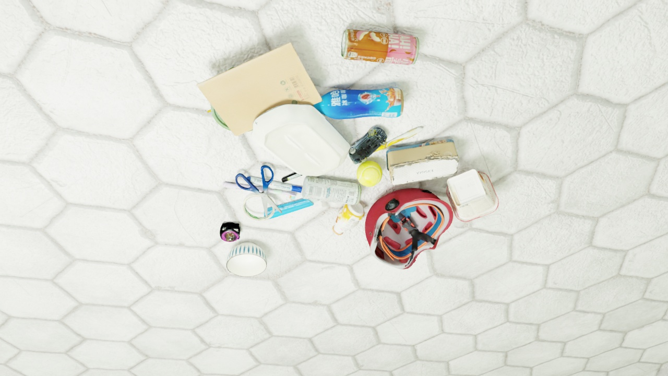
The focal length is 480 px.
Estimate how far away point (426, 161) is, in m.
1.147
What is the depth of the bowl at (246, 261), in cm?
140.2
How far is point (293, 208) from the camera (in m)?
1.284
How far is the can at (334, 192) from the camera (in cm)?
123.4
